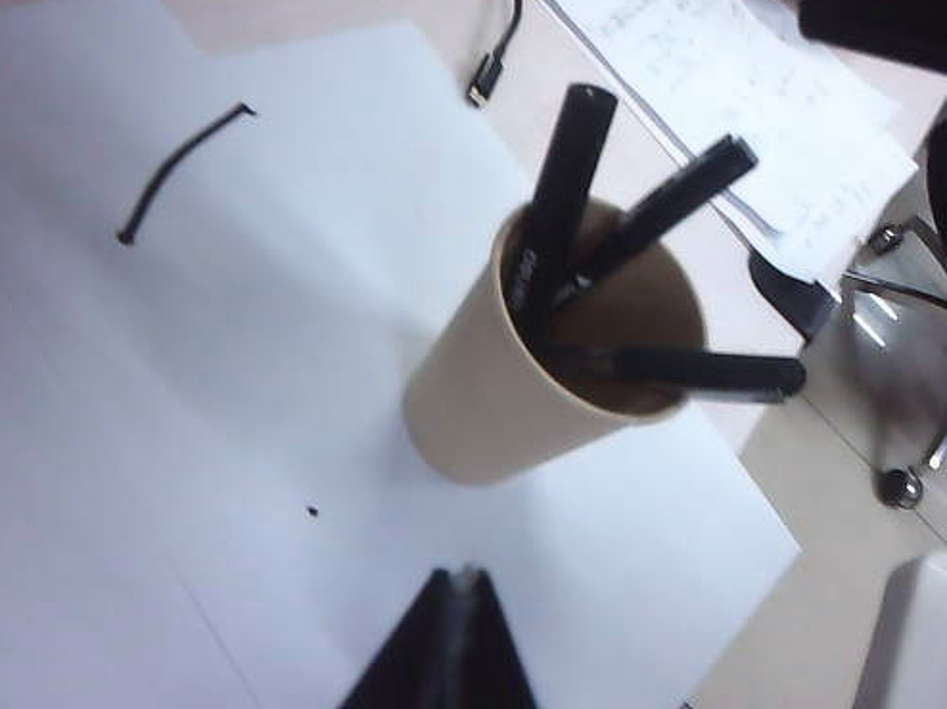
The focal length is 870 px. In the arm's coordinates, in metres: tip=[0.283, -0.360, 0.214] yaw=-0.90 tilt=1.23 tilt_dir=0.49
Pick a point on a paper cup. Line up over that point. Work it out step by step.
Paper cup: pixel (497, 403)
Where the gripper would land: below the picture
Gap right in the picture ≈ 0.053 m
Gap up in the picture ≈ 0.096 m
Picture right, in the arm's axes = (cos(yaw), sin(yaw)) = (cos(-0.90), sin(-0.90)) = (0.622, -0.783)
Picture up, in the arm's axes = (-sin(yaw), cos(yaw)) = (0.783, 0.622)
Move = gap right × picture right + gap up × picture up = 0.053 × (0.622, -0.783) + 0.096 × (0.783, 0.622) = (0.108, 0.018) m
New position = tip + move = (0.283, -0.360) + (0.108, 0.018) = (0.391, -0.342) m
Distance to move = √(0.108² + 0.018²) = 0.109 m
Lined up before moving (within 0.02 m)? 0.109 ≥ 0.02, so no
